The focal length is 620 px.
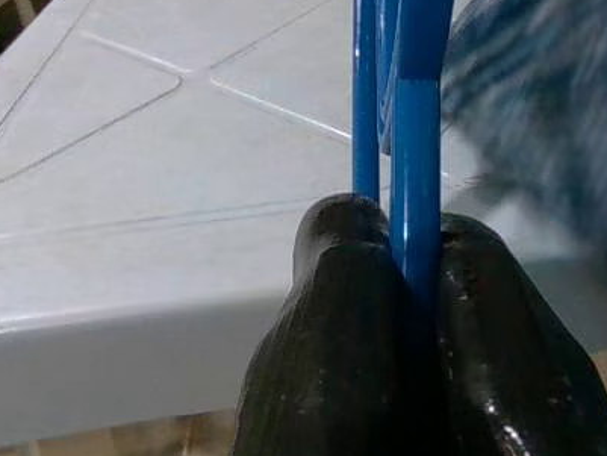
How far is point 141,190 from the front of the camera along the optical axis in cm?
20.4

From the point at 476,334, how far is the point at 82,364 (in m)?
0.12

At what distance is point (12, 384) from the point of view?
0.538 ft

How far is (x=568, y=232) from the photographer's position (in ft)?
0.47

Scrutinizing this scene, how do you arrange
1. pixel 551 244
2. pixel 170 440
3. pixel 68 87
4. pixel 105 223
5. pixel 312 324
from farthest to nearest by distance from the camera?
pixel 170 440
pixel 68 87
pixel 105 223
pixel 551 244
pixel 312 324

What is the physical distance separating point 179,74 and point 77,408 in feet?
0.52

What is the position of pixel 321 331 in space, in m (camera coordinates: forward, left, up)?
(0.064, -0.002, -0.011)

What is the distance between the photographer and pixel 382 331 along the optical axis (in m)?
0.06

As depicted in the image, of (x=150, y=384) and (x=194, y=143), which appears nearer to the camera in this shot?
(x=150, y=384)

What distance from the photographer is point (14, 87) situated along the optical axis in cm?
28.4

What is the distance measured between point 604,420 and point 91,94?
254mm

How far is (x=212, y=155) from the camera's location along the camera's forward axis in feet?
0.71

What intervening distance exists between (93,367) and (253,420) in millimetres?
113

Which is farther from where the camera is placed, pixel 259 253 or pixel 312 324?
pixel 259 253

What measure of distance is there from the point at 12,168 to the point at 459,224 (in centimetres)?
19.1

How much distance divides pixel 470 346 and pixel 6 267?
0.495 feet

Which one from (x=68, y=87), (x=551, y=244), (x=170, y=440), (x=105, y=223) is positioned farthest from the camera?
(x=170, y=440)

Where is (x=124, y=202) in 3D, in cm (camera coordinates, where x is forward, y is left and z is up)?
(20.0, 5.6, 0.8)

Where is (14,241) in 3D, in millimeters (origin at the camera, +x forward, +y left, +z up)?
(188, 84, -4)

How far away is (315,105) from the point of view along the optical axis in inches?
9.37

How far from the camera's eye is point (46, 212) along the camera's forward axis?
0.20 metres

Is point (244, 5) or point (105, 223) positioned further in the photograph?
point (244, 5)

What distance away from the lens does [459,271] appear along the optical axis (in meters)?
0.07
